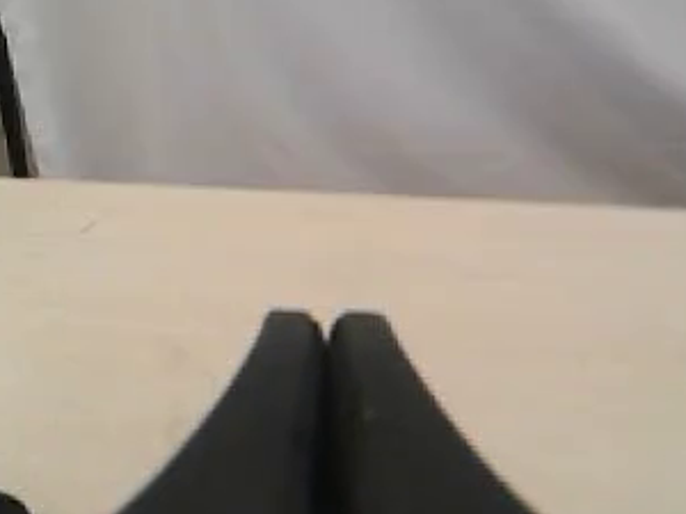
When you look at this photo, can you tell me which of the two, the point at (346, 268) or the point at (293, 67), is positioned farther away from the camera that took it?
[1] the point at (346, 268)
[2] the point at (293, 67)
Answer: 2
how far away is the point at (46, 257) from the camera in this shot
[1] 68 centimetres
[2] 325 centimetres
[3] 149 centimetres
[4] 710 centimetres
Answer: 1
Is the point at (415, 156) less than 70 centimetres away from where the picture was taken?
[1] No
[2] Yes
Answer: 1
